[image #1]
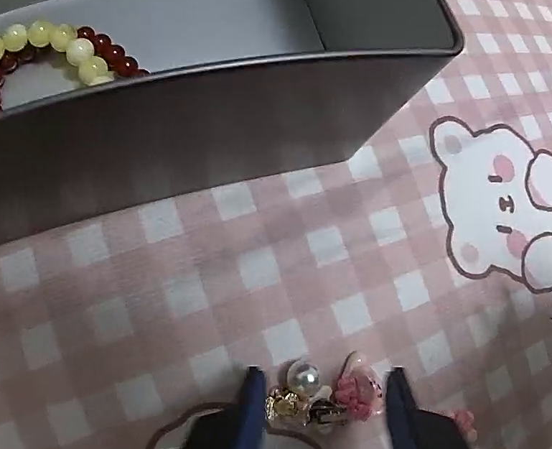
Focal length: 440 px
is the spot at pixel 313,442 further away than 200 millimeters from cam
nope
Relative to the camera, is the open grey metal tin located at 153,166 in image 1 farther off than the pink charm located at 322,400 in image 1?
nope
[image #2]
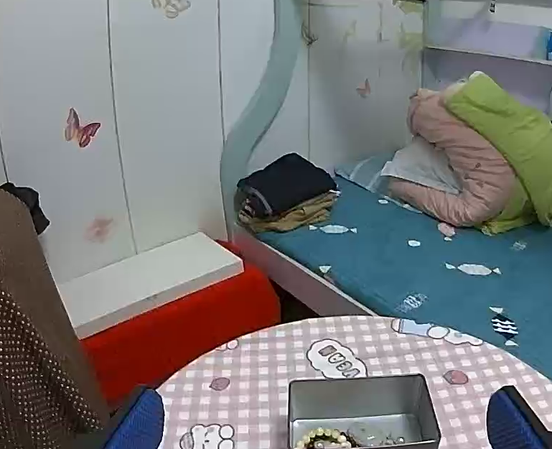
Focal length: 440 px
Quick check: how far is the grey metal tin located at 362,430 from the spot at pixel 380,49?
approx 1823 millimeters
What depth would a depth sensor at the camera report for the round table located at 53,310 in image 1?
Approximately 119 millimeters.
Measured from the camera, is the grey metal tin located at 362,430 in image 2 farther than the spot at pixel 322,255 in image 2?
nope
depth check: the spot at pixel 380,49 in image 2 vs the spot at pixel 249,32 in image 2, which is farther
The more distant is the spot at pixel 380,49 in image 2.
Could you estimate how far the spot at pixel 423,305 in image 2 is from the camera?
The spot at pixel 423,305 in image 2 sits about 1100 millimeters away.
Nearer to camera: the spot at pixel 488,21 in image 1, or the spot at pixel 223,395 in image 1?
The closer one is the spot at pixel 223,395 in image 1.
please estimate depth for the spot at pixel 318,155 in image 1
I'd estimate 140 millimeters.
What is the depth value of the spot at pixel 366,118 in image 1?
Looks like 119 millimeters.
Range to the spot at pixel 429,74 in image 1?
Depth: 99 millimeters.
